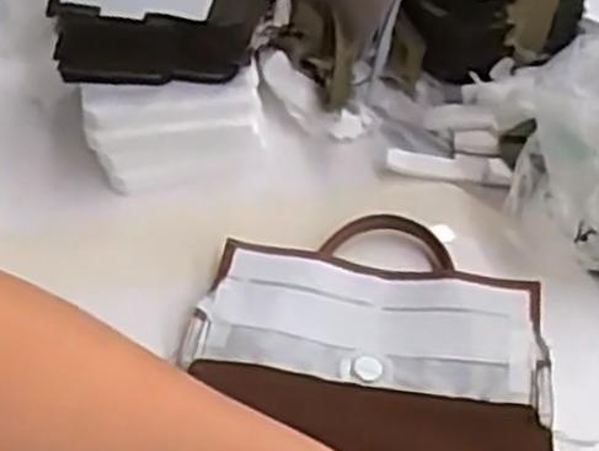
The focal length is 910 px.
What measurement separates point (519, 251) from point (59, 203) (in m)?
0.373

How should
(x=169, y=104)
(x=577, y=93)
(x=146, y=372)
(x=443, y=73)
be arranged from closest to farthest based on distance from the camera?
1. (x=146, y=372)
2. (x=577, y=93)
3. (x=169, y=104)
4. (x=443, y=73)

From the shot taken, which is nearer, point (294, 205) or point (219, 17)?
point (219, 17)

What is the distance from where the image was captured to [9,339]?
33.8cm

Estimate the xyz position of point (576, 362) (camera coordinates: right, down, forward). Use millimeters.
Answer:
(195, 97, 632)

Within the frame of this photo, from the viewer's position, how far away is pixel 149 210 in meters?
0.754

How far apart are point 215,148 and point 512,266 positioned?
0.823 feet

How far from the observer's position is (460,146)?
76.1 centimetres

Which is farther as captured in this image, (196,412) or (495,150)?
(495,150)

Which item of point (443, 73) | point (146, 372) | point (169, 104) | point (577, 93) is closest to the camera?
point (146, 372)

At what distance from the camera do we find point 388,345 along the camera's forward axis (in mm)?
639

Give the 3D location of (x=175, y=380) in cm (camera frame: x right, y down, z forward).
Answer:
(-4.7, 5.9, 35.8)

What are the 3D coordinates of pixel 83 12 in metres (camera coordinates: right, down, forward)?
(-0.159, -0.157, 0.687)

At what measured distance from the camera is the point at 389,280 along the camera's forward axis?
0.674 meters

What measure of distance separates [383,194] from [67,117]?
11.28 inches

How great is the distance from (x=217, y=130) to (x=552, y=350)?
30.5cm

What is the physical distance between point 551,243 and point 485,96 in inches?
6.50

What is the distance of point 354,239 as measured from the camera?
69.4cm

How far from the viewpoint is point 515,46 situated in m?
0.765

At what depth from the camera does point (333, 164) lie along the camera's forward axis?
775 millimetres

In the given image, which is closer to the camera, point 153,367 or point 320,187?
point 153,367

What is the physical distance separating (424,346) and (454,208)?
141 millimetres

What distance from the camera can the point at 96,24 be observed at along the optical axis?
0.689 metres
